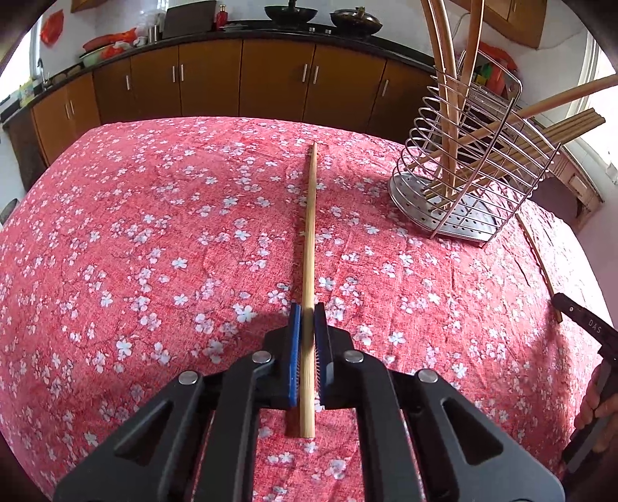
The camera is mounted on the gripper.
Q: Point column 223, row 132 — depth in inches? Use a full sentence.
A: From the lens, point column 223, row 132 is about 9.9 inches away.
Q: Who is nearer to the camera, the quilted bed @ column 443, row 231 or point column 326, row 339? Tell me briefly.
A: This photo doesn't show any quilted bed.
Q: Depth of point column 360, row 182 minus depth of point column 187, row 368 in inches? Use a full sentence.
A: The depth offset of point column 360, row 182 relative to point column 187, row 368 is 4.8 inches.
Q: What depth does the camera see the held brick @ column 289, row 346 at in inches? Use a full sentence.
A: I'd need a view that shows the held brick, and this one doesn't.
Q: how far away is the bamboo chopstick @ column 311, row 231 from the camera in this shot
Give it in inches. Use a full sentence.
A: The bamboo chopstick @ column 311, row 231 has a depth from the camera of 6.5 inches.
